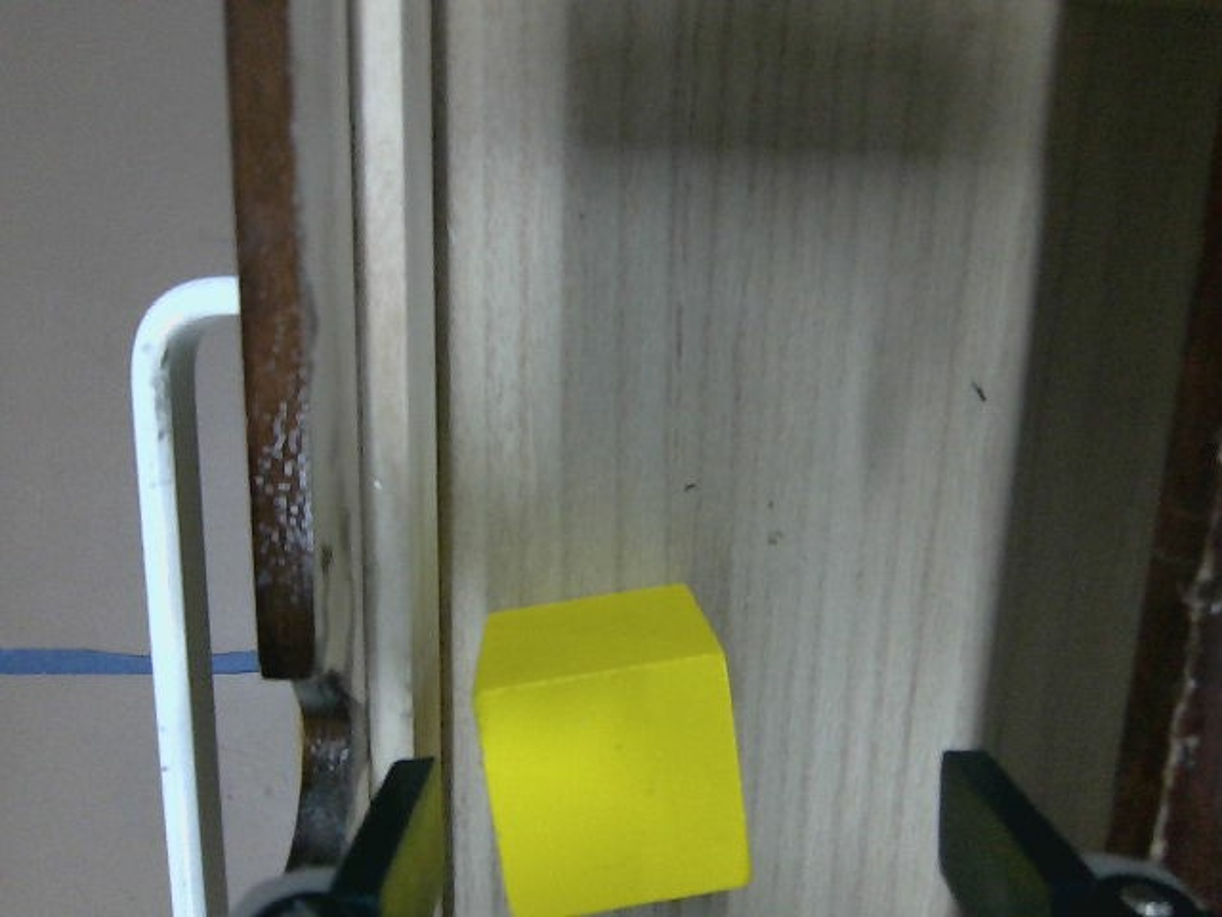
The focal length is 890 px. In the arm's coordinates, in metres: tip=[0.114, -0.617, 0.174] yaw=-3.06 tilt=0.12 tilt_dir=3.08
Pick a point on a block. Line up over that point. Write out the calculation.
Block: at (604, 715)
Going straight down, the gripper lands at: (679, 765)
Offset right in the picture ≈ -0.013 m
Offset up in the picture ≈ 0.010 m
Picture right, in the arm's axes = (cos(yaw), sin(yaw)) = (cos(-3.06), sin(-3.06)) = (-0.997, -0.082)
Picture up, in the arm's axes = (-sin(yaw), cos(yaw)) = (0.082, -0.997)
Move = offset right × picture right + offset up × picture up = -0.013 × (-0.997, -0.082) + 0.010 × (0.082, -0.997) = (0.014, -0.009) m
Goal = tip + move = (0.114, -0.617) + (0.014, -0.009) = (0.128, -0.626) m
Length of the move = √(0.014² + (-0.009)²) = 0.017 m
Already lined up (within 0.02 m)? 0.017 < 0.02, so yes
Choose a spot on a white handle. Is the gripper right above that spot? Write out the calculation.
White handle: at (193, 306)
Going straight down, the gripper lands at: (679, 765)
Offset right in the picture ≈ -0.085 m
Offset up in the picture ≈ 0.087 m
Picture right, in the arm's axes = (cos(yaw), sin(yaw)) = (cos(-3.06), sin(-3.06)) = (-0.997, -0.082)
Picture up, in the arm's axes = (-sin(yaw), cos(yaw)) = (0.082, -0.997)
Move = offset right × picture right + offset up × picture up = -0.085 × (-0.997, -0.082) + 0.087 × (0.082, -0.997) = (0.092, -0.080) m
Goal = tip + move = (0.114, -0.617) + (0.092, -0.080) = (0.206, -0.697) m
Length of the move = √(0.092² + (-0.080)²) = 0.122 m
Lined up (within 0.02 m)? 0.122 ≥ 0.02, so no
